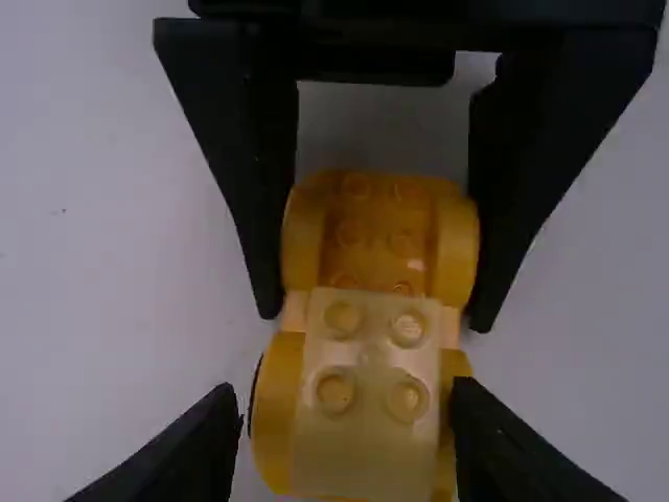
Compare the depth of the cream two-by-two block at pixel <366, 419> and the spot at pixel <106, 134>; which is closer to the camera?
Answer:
The cream two-by-two block at pixel <366, 419>.
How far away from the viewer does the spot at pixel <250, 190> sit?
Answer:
97 mm.
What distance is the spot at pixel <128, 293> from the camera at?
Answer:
141 mm.
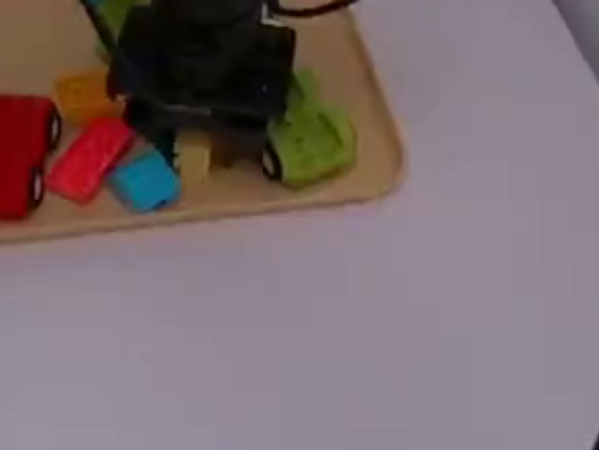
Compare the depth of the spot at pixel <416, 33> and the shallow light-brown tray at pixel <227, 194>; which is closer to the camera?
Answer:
The shallow light-brown tray at pixel <227, 194>.
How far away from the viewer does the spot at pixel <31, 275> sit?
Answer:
479 mm.
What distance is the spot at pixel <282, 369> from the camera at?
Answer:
461 mm.
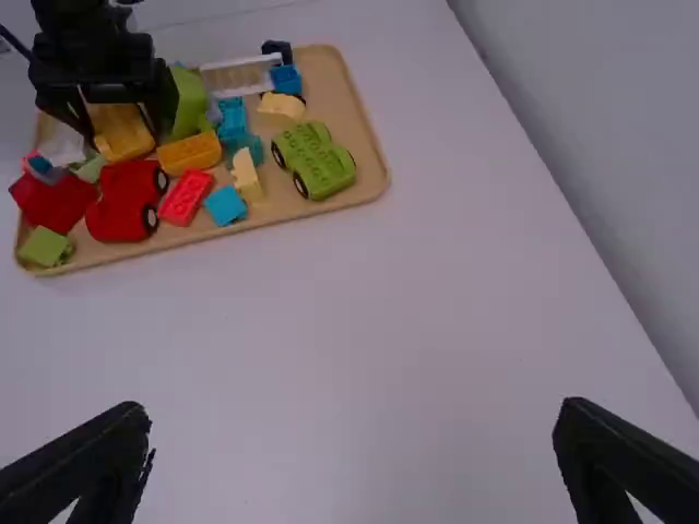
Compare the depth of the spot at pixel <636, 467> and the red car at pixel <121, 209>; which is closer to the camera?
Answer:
The spot at pixel <636, 467>.
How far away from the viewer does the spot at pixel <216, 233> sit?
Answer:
418 mm.
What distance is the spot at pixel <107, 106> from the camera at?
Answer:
466 mm.
